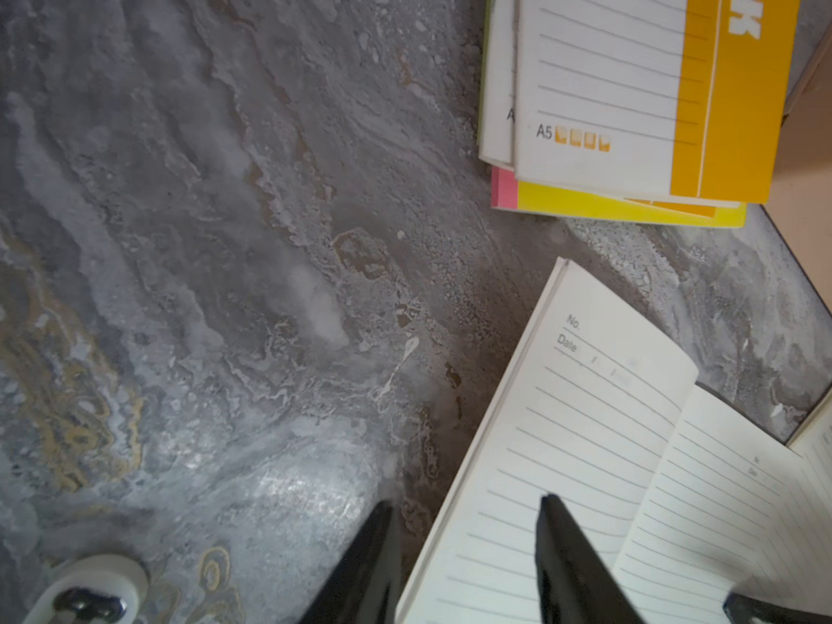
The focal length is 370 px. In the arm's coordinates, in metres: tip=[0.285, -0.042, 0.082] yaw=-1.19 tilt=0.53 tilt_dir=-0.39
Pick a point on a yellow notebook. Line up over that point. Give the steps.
Yellow notebook: pixel (526, 197)
Where the gripper would land: (409, 415)
Gap right in the image: about 0.044 m
Gap up in the image: about 0.085 m
Image right, in the arm's axes = (cos(yaw), sin(yaw)) = (cos(-1.19), sin(-1.19)) = (0.372, -0.928)
Image up, in the arm's axes = (-sin(yaw), cos(yaw)) = (0.928, 0.372)
Move = gap right * image right + gap up * image up = 0.044 * (0.372, -0.928) + 0.085 * (0.928, 0.372) = (0.095, -0.009) m
Target = tip + move = (0.285, -0.042) + (0.095, -0.009) = (0.380, -0.051) m
Length of the move = sqrt(0.095^2 + (-0.009)^2) = 0.095 m
Already lined up (within 0.02 m)? 0.095 >= 0.02, so no
